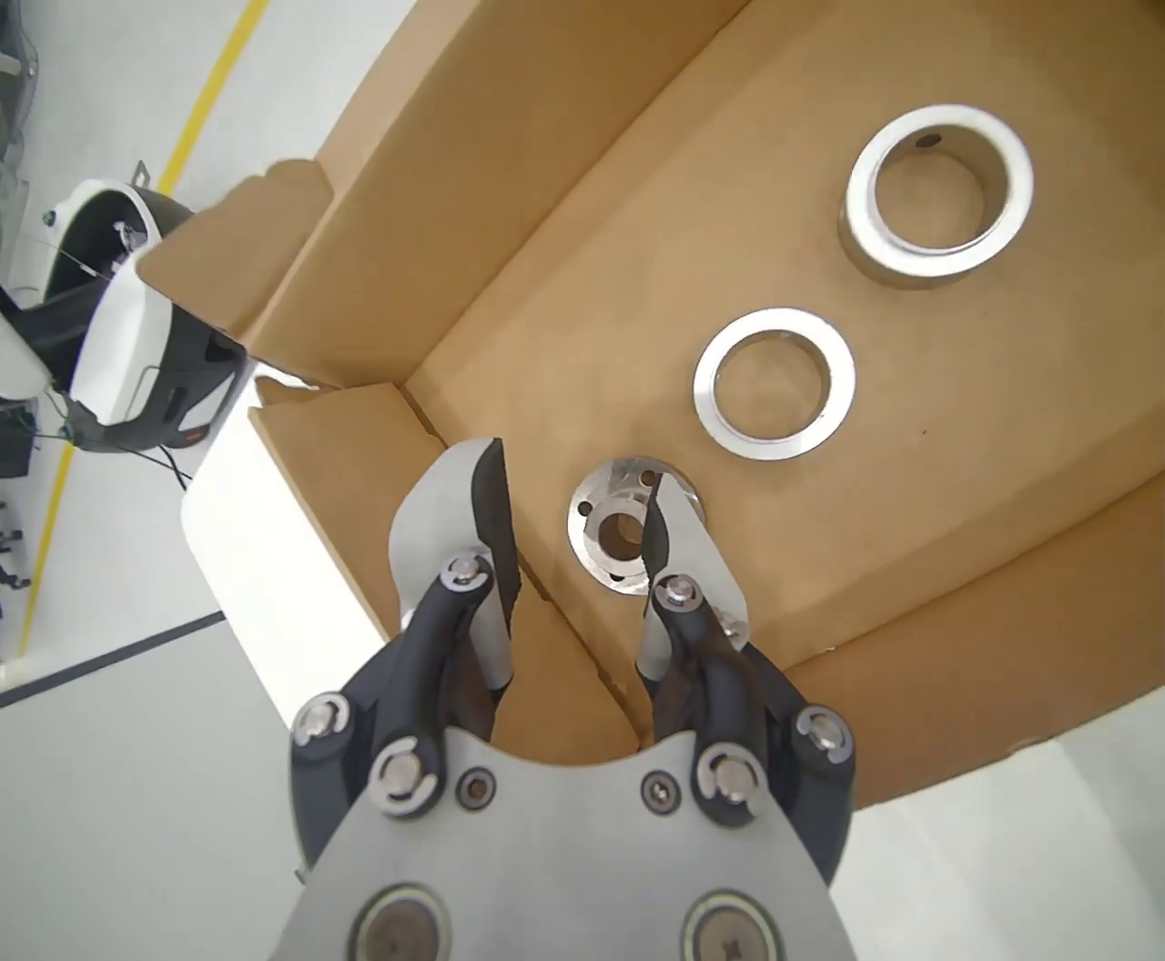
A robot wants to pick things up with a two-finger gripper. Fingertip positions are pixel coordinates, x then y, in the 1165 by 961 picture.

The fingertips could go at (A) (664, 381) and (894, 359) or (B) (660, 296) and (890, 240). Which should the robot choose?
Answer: A

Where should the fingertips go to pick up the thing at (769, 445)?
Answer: [[674, 351], [875, 427]]

